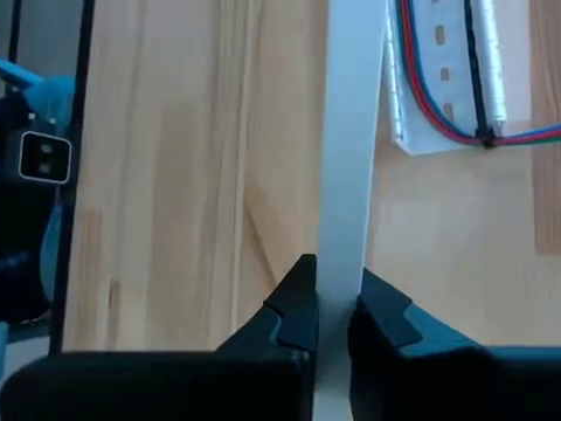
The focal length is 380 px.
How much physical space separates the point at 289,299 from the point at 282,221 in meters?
0.188

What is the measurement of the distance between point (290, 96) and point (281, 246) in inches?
4.20

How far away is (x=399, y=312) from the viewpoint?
6.8cm

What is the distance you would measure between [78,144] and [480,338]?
1.266 ft

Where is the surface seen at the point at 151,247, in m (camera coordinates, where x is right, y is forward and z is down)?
(-0.106, 0.317, 0.030)

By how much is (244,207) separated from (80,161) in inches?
8.10

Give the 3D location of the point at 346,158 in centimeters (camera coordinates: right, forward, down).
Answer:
(1.2, 7.0, -1.0)

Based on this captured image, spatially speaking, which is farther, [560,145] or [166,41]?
[166,41]

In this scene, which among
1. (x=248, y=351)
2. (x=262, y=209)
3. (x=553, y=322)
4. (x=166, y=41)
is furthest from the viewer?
(x=166, y=41)

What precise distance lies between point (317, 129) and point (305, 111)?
0.054ft

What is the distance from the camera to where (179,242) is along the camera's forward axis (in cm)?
30.4

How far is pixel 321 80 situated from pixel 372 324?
0.221m

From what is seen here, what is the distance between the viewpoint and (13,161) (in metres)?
0.345

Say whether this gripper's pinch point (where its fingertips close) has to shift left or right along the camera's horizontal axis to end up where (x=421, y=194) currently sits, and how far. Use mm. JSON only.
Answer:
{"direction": "right", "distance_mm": 67}

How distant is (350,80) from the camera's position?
0.067 m

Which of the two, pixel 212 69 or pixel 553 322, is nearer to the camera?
pixel 553 322

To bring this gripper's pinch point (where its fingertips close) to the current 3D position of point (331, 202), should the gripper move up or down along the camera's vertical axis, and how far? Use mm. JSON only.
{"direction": "up", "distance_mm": 19}

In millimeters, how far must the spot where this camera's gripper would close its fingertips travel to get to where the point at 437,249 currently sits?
124

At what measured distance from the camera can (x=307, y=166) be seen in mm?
256

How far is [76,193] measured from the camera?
37.7 cm

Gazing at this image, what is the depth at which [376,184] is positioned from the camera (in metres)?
0.230

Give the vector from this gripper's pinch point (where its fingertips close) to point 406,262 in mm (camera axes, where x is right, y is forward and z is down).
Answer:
(57, 108, 13)

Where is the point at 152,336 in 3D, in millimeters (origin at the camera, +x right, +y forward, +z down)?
(-103, 309, 101)

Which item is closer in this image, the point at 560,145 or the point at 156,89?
the point at 560,145

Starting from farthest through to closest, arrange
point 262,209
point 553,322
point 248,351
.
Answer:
1. point 262,209
2. point 553,322
3. point 248,351

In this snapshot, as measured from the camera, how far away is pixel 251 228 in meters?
0.274

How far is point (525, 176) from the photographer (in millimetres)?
190
